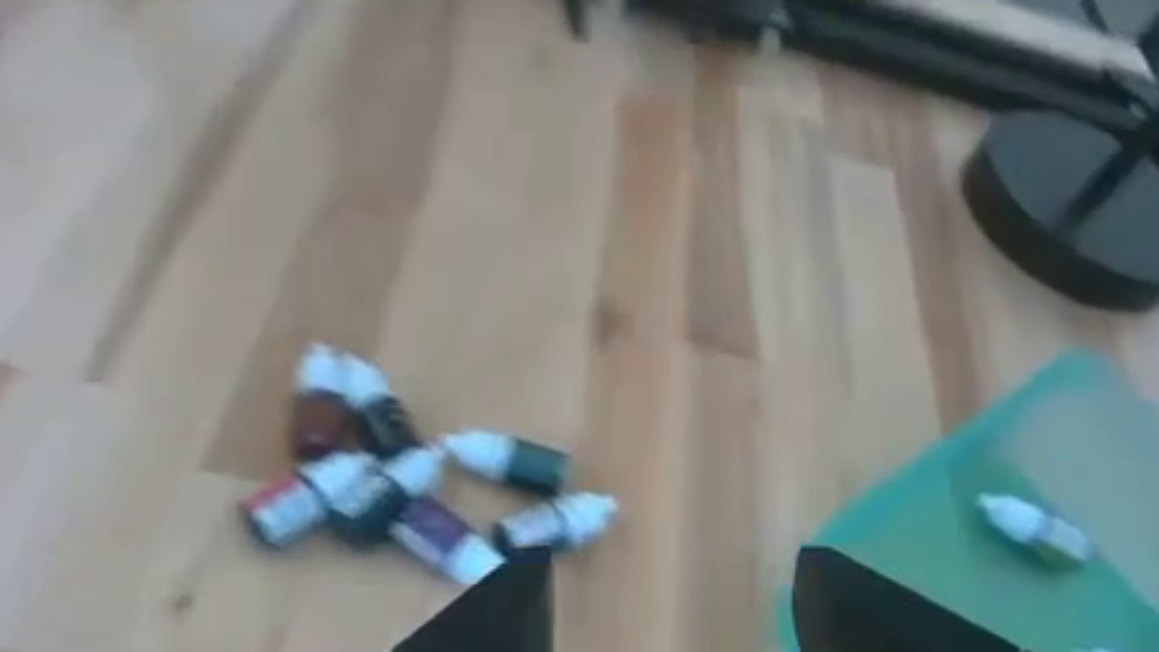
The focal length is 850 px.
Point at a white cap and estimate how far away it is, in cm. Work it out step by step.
Pixel: (479, 450)
Edges: (446, 438), (507, 461)
Span in the image = √((507 − 446)² + (461 − 438)²) = 65 px
Real span ≈ 2.5 cm
Distance = focal length × real span / span in the image = 850 × 2.5 / 65 = 32.7 cm
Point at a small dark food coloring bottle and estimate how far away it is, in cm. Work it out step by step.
Pixel: (370, 505)
Edges: (341, 538), (431, 448)
Span in the image = √((431 − 341)² + (538 − 448)²) = 127 px
Real span ≈ 4.6 cm
Distance = focal length × real span / span in the image = 850 × 4.6 / 127 = 30.8 cm
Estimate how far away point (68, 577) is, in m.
0.27
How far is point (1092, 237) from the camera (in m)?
0.48
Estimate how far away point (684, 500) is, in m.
0.34
